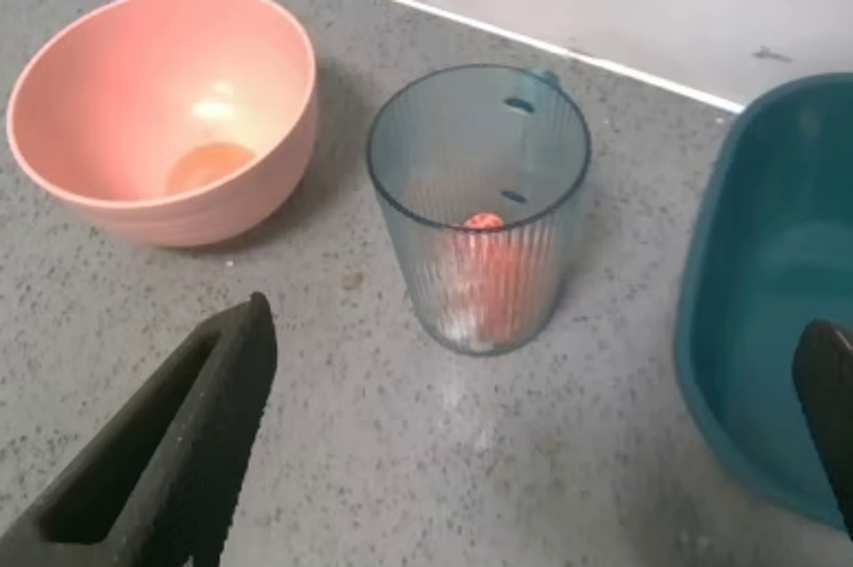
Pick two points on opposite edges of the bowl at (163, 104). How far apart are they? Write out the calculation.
Actual size ≈ 14.4 cm
Edges: (7, 116), (315, 116)
Size in the image = 315 − 7 = 308 px
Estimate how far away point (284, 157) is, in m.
0.330
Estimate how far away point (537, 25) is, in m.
0.433
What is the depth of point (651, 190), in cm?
38.9
